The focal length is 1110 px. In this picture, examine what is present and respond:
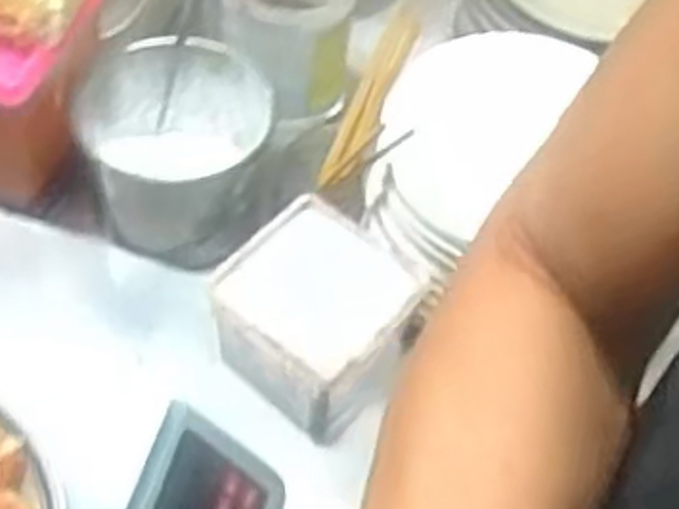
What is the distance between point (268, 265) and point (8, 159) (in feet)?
0.734

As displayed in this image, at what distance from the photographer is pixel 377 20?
1.078 metres

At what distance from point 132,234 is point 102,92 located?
0.119m

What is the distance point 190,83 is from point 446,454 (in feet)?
1.930

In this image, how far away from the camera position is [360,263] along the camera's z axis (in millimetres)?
765

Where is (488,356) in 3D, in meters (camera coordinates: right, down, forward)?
(0.050, 0.035, 0.375)

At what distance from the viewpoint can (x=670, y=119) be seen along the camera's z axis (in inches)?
12.70

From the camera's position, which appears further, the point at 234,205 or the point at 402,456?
the point at 234,205

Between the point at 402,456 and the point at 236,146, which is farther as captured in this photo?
the point at 236,146

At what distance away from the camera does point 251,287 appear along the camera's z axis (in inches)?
28.85

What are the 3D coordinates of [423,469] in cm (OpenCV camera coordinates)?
(2.8, 7.2, 36.6)

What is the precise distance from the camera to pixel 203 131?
3.041 feet

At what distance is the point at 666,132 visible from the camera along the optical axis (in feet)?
1.065

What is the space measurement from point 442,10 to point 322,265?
1.404 ft

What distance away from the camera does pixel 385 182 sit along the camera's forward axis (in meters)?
0.751

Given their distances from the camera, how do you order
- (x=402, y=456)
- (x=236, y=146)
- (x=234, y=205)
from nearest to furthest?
(x=402, y=456) < (x=234, y=205) < (x=236, y=146)

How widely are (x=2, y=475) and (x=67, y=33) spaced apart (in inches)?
14.02

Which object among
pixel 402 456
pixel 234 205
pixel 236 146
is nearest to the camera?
pixel 402 456

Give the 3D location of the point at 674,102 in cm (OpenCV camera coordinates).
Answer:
(9.5, -4.3, 32.0)

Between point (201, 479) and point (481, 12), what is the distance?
412 mm

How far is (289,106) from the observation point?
986mm

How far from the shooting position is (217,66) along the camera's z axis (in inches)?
35.07
